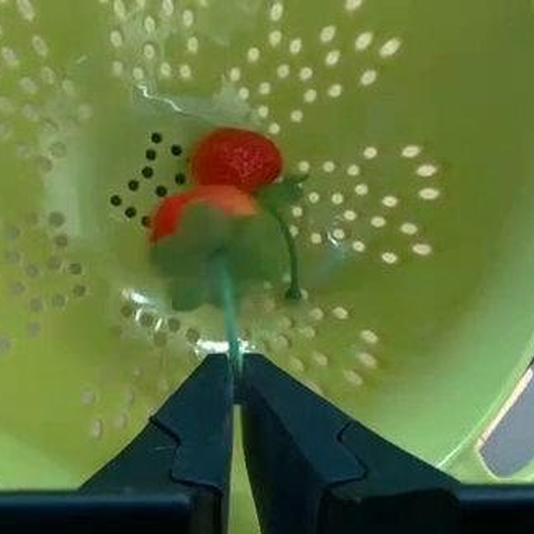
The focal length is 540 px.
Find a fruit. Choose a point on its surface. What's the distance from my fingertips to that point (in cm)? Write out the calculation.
Where the fingertips would meet: at (246, 384), depth ≈ 10.9 cm
Fruit: at (236, 158), depth ≈ 15.4 cm
Forward = object depth − fingertip depth = 15.4 − 10.9 = 4.5 cm
Right of the fingertips ≈ 0.2 cm
Down from the fingertips ≈ -5.7 cm
Straight-line distance = √(forward² + right² + down²) = √(4.5² + 0.2² + (-5.7)²) = 7.3 cm
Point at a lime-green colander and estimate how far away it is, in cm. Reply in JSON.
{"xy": [4, 122], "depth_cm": 12.8}
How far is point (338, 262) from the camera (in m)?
0.164
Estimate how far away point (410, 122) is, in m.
0.148
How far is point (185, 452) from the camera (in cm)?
6.7
